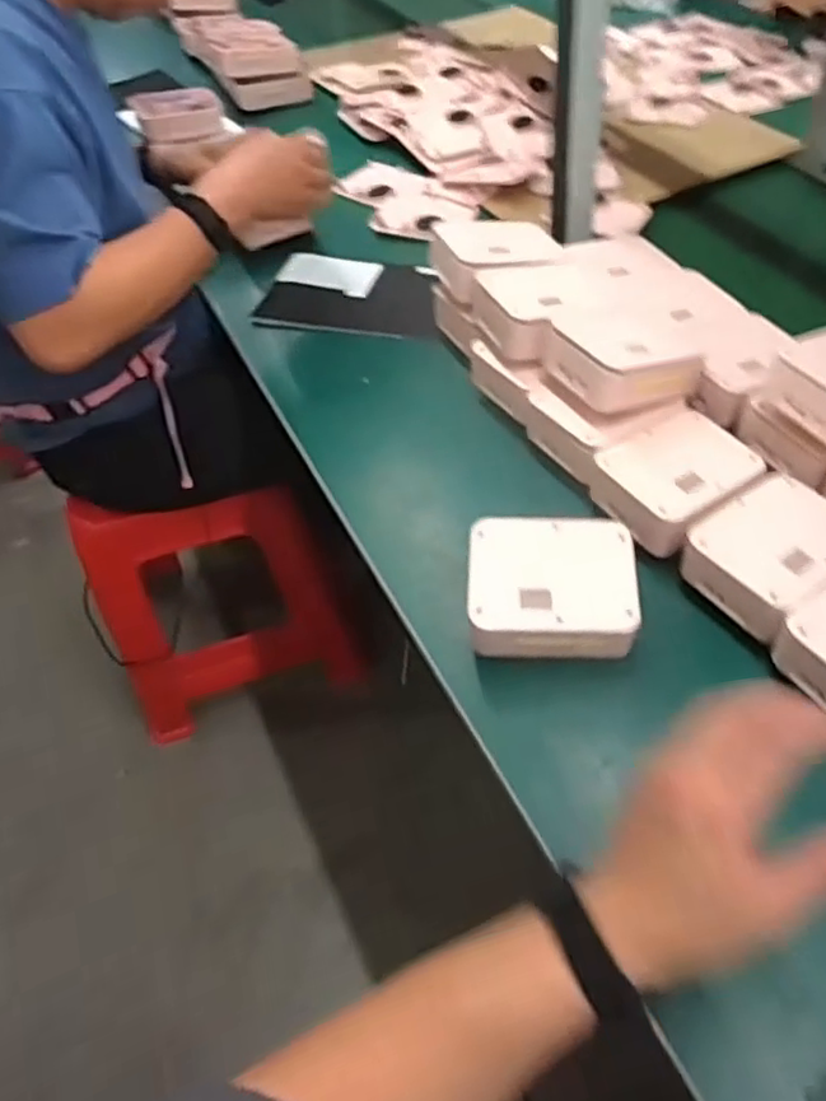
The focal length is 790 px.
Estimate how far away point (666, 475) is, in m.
0.668
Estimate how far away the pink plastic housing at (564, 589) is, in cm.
62.6
